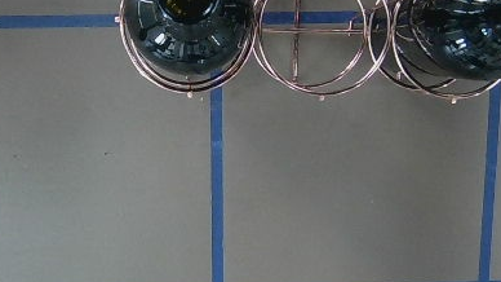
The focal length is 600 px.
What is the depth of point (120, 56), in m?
0.49
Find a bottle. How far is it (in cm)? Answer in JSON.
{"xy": [186, 14], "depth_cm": 23.6}
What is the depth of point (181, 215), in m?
0.51
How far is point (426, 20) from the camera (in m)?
0.35
